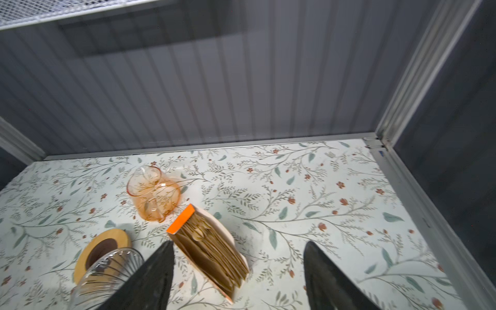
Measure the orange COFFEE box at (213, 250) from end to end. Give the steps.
True size ~ 15.5 cm
Edges: (179, 214), (243, 281)
Size in pixels = sqrt((243 - 179)**2 + (281 - 214)**2) = 93 px
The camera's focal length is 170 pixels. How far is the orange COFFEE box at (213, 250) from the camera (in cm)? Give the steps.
Depth = focal length * true size / size in pixels = 170 * 15.5 / 93 = 28.3 cm
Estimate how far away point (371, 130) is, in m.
0.508
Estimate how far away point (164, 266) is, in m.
0.079
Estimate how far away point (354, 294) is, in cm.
6.0
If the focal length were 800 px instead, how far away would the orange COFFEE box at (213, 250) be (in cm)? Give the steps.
Depth = focal length * true size / size in pixels = 800 * 15.5 / 93 = 133.3 cm
